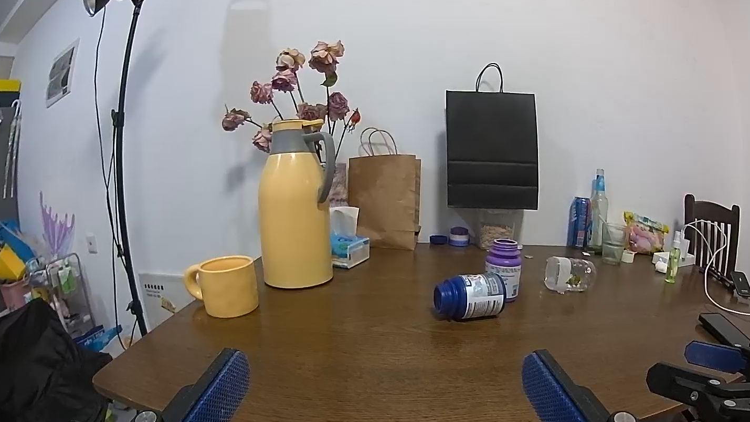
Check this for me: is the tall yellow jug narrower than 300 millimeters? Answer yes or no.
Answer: Yes
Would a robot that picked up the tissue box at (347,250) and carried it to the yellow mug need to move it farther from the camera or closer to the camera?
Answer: Closer
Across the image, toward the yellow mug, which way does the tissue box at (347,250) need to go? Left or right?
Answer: Left
